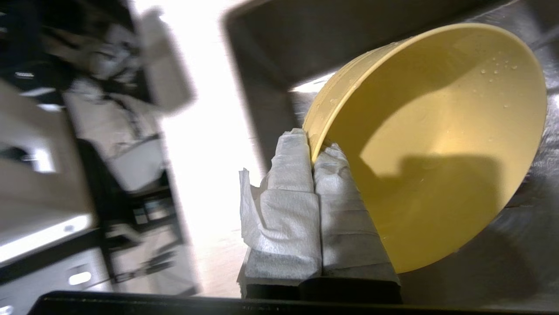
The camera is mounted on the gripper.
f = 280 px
<question>For this image, is the spot at (357, 51) less than 40 in away from the camera? Reply YES or NO.</question>
<answer>YES</answer>
<question>How far apart are the spot at (357, 51) and the spot at (492, 18) in real space, point to point? I need it in inches. Round it.</question>
<answer>8 in</answer>
<question>What's the camera's distance to the spot at (492, 18)? I need it in inches. Round it.</question>
<answer>16 in</answer>
